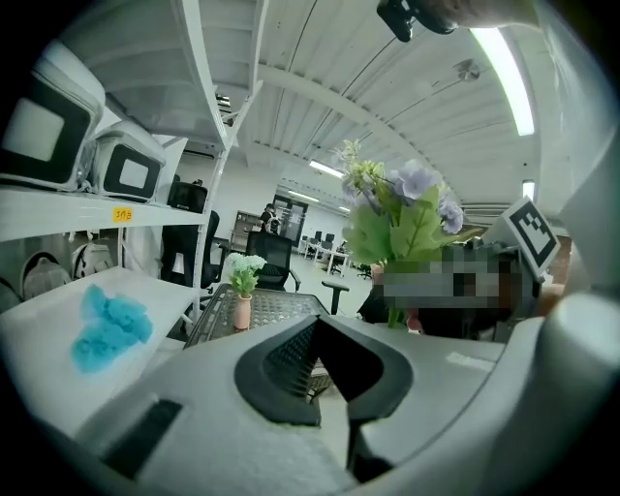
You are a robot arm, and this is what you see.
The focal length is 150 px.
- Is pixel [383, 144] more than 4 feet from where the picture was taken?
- Yes.
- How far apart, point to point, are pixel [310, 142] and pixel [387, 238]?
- Around 10.4 feet.
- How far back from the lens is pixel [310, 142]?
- Around 8.4 feet.
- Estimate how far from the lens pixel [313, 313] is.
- Around 2.5 feet.
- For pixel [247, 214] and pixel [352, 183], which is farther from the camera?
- Pixel [247, 214].
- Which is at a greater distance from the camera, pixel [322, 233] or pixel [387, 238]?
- Pixel [322, 233].
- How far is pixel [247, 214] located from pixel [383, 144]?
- Around 11.8 feet.
